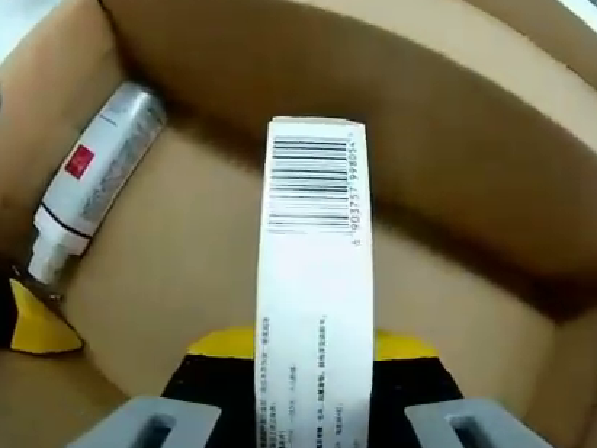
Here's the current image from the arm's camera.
(1) How far is it from the point at (551, 201) over to the point at (109, 189)? I need it in inches. Number only.
Solution: 7.7
(2) Along the viewing direction, how far away is the point at (153, 387)? I need it in inches. Number only.
Solution: 4.7
(3) Work out how far the point at (57, 169) is from the camera's viewpoint. I need it in inches. Number only.
Solution: 4.8
(4) Which is the more distant of the point at (180, 108) and the point at (551, 201)?
Solution: point at (180, 108)
(5) From where the camera sits, does the point at (403, 120) lie nearer than the point at (109, 189)?
Solution: yep
(6) Estimate how far the point at (57, 169) lies from the point at (153, 387) in the physical scene. I need it in inches. Number only.
Solution: 4.7
(7) Tell me the distance from the viewpoint to the point at (305, 352). I need it in inches. Number only.
Solution: 2.8
